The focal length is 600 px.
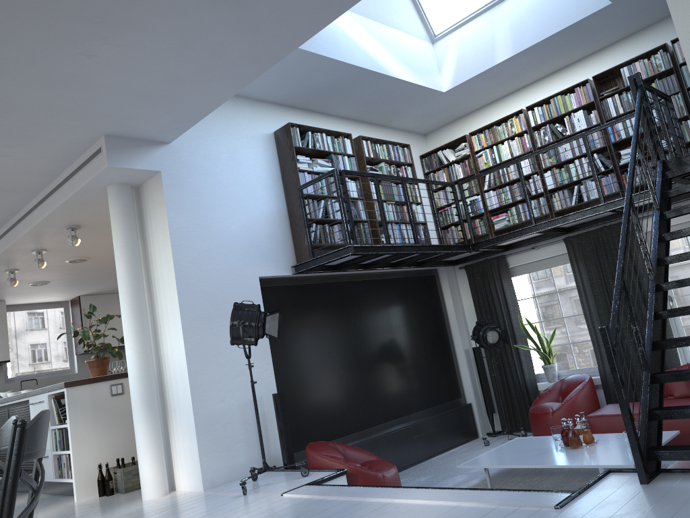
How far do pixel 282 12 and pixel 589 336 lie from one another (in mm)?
5584

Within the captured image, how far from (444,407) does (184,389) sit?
3.91 m

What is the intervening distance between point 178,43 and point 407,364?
199 inches

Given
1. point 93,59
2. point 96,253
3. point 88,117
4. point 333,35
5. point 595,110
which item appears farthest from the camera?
point 96,253

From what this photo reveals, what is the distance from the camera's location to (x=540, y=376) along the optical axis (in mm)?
8085

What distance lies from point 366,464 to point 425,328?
2989 millimetres

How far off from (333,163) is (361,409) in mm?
2930

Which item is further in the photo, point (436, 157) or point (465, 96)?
point (436, 157)

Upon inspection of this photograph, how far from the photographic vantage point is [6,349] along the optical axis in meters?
10.6

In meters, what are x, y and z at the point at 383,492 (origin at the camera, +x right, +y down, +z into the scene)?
(0.26, 1.71, 3.98)

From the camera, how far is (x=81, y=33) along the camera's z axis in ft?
12.9

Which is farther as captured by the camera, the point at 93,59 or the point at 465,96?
the point at 465,96

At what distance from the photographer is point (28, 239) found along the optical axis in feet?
23.9

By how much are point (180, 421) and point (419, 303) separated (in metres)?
3.83

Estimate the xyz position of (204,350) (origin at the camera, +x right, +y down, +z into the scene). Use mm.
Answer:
(-1330, 1091, 5654)

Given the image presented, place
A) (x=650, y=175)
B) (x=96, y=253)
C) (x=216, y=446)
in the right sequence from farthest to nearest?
(x=96, y=253)
(x=216, y=446)
(x=650, y=175)

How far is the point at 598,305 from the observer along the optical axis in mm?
7304

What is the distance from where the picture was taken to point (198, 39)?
427 centimetres

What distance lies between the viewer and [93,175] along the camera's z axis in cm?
568

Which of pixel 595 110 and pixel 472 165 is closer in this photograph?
pixel 595 110

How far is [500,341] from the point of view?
8.23 meters

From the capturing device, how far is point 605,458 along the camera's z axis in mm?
4910

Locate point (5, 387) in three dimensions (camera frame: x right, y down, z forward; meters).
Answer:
(-6.16, 2.76, 10.81)
